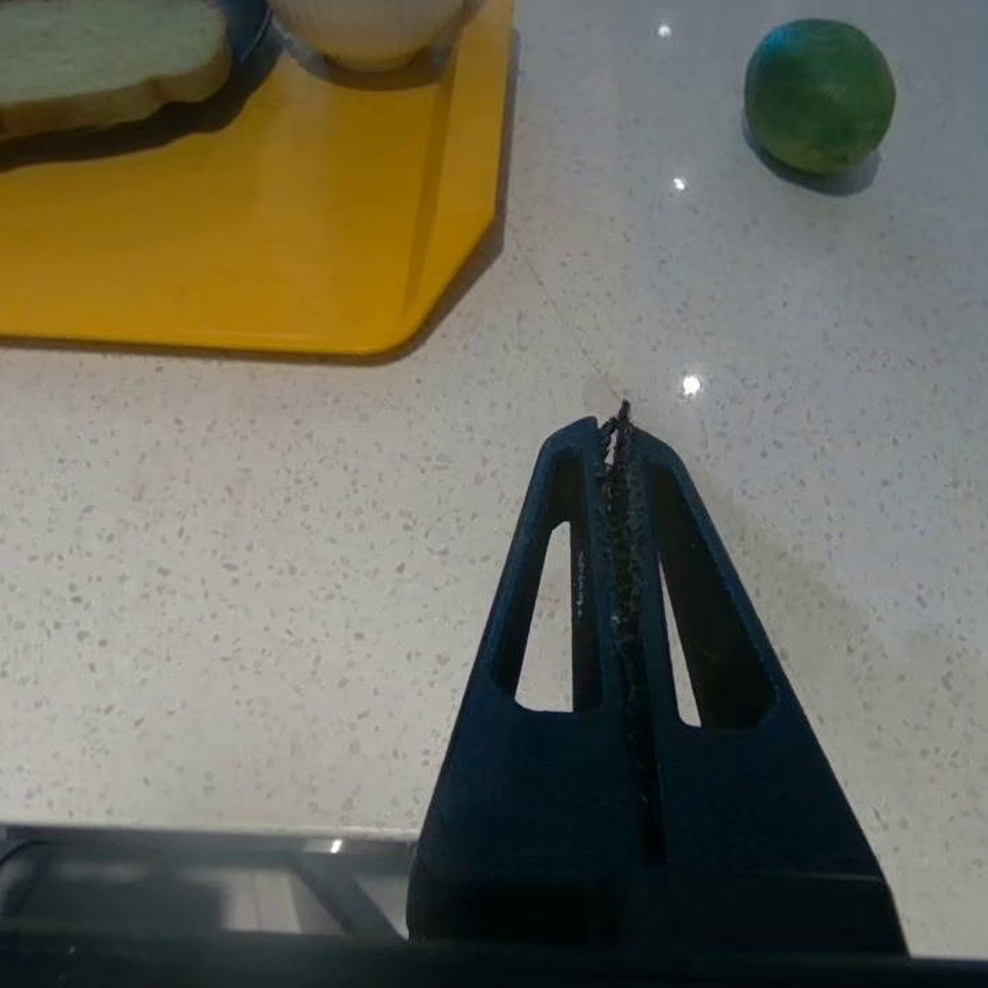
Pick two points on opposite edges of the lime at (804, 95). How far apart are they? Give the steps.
Real size ≈ 7.0 cm
Opposite edges: (745, 89), (894, 105)
Apparent size = sqrt((894 - 745)^2 + (105 - 89)^2) = 150 px
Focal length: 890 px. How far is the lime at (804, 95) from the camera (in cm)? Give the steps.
Depth = focal length * real size / apparent size = 890 * 7.0 / 150 = 41.5 cm
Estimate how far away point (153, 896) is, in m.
0.28
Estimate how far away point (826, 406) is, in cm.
38.0
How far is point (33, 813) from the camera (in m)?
0.29
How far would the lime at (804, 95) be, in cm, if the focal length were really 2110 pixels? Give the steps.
Depth = focal length * real size / apparent size = 2110 * 7.0 / 150 = 98.5 cm
